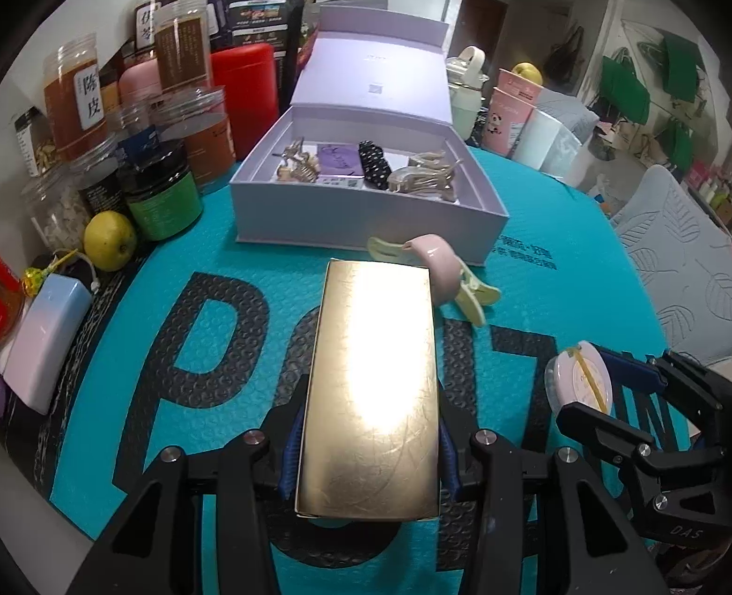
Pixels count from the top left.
Camera distance of pixel (518, 129)? Answer in a sentence. Answer: It's 16.2 in away.
Camera distance of pixel (506, 171)? Answer in a sentence. Answer: It's 15.6 in away.
Camera distance of pixel (360, 246)? Answer in a sentence. Answer: It's 9.2 in away.
